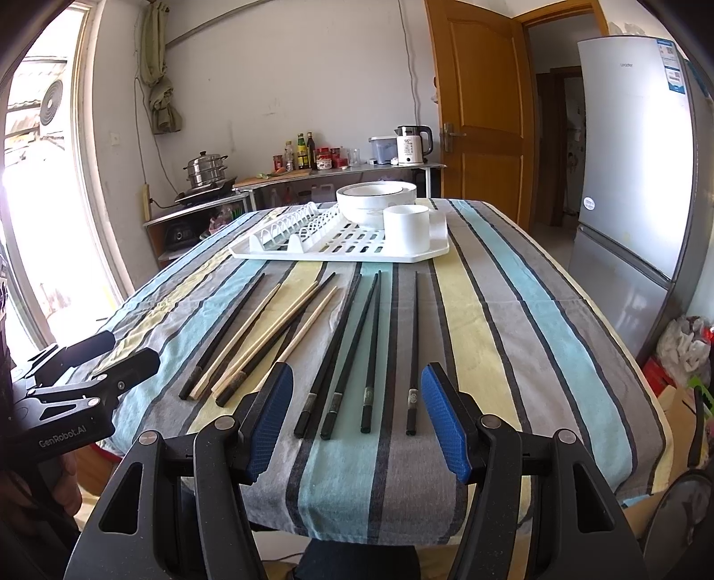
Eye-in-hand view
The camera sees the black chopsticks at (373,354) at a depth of 24.1 cm.
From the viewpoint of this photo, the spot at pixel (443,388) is 9.4 cm away.
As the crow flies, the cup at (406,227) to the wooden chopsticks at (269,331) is 22.6 cm.
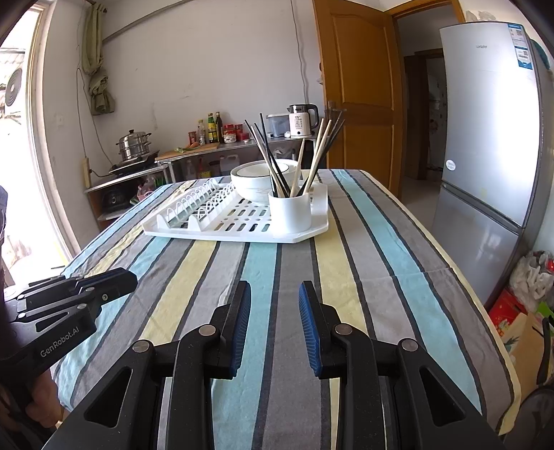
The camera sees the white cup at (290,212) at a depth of 33.8 cm.
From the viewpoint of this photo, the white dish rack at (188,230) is 39.1 cm away.
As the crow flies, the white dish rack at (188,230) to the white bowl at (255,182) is 15.6 cm.
